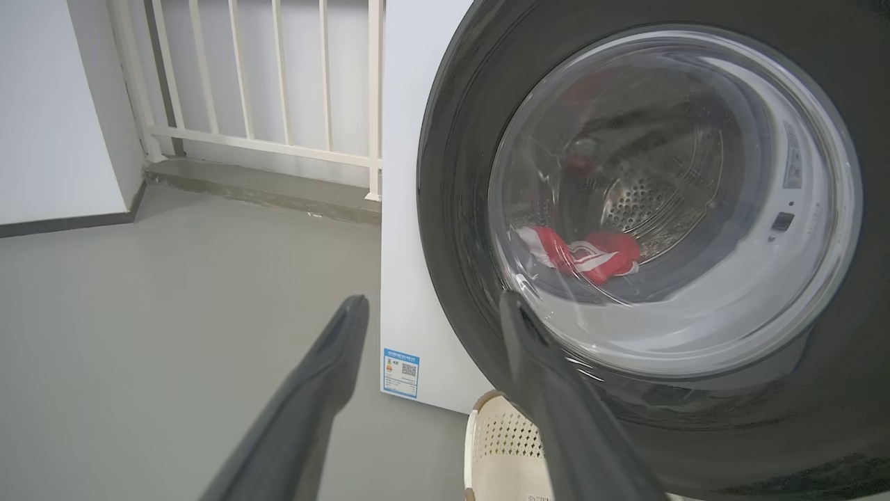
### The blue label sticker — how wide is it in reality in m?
approx. 0.06m

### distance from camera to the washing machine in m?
approx. 0.38m

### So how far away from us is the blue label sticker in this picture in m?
approx. 0.53m

